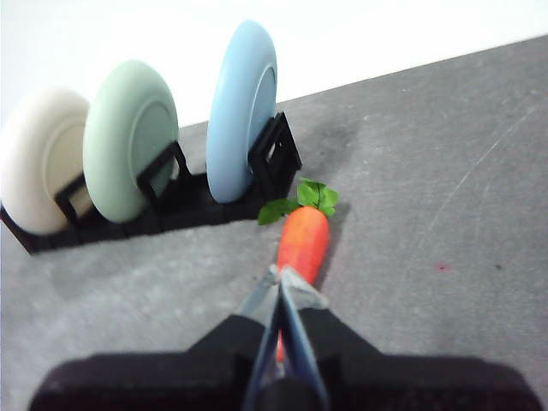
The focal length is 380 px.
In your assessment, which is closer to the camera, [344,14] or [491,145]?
[491,145]

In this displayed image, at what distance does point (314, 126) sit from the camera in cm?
61.7

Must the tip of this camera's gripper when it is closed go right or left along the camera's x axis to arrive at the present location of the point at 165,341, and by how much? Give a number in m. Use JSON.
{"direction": "left", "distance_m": 0.096}

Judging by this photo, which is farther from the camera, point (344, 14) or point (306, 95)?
point (306, 95)

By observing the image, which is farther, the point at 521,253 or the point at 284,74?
the point at 284,74

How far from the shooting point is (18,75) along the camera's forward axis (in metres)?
0.880

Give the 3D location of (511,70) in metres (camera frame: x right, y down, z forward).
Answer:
(0.322, -0.187, 0.540)

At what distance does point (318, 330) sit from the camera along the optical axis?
9.0 centimetres

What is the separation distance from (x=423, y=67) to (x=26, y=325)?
0.689 meters

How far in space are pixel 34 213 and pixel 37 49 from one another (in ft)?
1.744

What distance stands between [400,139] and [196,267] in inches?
11.43

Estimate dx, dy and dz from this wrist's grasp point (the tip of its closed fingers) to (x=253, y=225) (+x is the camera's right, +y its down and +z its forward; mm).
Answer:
(-30, -2, 297)

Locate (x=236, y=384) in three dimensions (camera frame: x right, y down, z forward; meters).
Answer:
(-0.007, 0.028, 0.060)

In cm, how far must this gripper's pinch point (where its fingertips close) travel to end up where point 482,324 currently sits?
17.5

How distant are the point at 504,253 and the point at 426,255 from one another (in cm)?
5.3

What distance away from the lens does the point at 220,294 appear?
0.351m

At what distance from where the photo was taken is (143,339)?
1.096 feet

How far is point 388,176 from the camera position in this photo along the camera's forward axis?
0.422m

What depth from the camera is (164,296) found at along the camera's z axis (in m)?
0.374

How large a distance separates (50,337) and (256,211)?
0.240 m

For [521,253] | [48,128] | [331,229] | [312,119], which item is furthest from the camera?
[312,119]

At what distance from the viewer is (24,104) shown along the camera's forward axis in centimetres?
45.7

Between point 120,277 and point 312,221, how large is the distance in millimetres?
235

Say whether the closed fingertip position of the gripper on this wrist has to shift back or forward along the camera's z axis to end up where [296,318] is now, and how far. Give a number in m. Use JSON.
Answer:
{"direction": "back", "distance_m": 0.039}

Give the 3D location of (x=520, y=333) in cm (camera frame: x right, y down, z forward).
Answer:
(14.2, 7.7, 23.0)

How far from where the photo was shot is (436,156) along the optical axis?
0.423m

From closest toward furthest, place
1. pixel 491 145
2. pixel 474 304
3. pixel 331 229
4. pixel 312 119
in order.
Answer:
pixel 474 304
pixel 331 229
pixel 491 145
pixel 312 119
